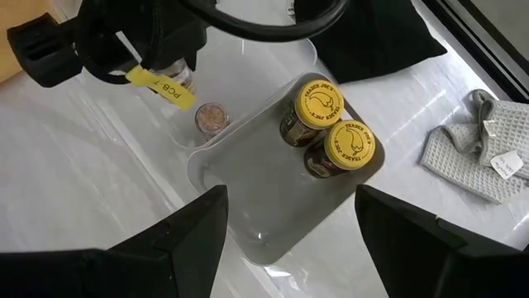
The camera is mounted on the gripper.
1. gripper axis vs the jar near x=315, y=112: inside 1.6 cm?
No
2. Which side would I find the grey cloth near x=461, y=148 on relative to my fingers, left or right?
right
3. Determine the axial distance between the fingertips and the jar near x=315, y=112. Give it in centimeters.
16.7
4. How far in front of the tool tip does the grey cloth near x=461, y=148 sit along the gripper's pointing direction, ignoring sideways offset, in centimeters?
28.4
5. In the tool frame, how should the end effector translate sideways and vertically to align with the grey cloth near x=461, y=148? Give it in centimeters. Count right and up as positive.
(28.0, -8.3)
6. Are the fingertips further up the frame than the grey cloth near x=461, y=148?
No
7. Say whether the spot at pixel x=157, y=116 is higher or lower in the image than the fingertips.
Higher
